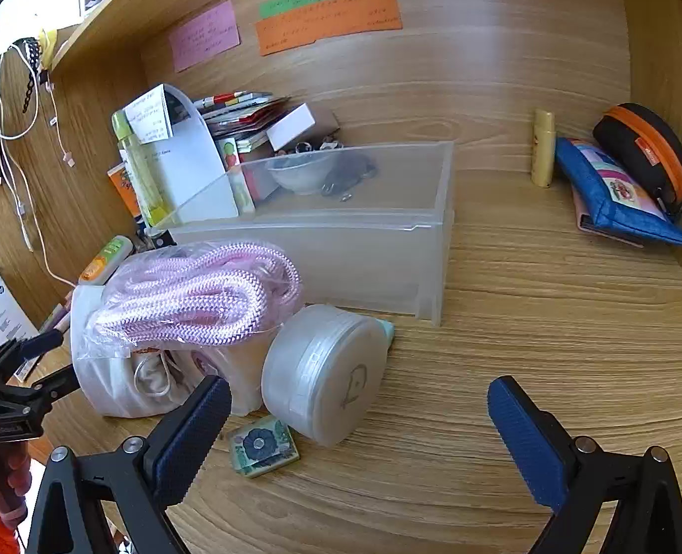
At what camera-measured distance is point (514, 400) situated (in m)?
0.079

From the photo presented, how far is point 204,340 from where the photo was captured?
4.77 inches

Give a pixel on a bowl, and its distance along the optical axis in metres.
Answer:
(304, 172), 0.334 metres

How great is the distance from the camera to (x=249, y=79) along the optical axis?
15.58 inches

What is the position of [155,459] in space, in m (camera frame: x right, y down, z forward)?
(-0.047, 0.044, 0.056)

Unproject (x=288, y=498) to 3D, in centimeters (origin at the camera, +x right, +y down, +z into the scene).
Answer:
(-2.8, 11.1, 12.4)

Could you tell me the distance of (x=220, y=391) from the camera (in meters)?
0.095

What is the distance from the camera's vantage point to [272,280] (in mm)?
139

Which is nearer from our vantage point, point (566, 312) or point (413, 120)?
point (566, 312)

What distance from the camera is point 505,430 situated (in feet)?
0.266

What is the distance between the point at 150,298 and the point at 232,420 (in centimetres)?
9.3

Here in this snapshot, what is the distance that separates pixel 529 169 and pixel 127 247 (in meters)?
0.605

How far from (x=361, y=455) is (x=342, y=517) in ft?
0.116

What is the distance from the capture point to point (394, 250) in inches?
6.67

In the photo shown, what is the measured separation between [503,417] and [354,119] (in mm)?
417

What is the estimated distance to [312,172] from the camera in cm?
33.2

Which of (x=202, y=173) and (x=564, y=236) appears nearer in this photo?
(x=564, y=236)

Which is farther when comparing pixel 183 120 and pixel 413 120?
pixel 413 120

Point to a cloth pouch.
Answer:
(130,386)
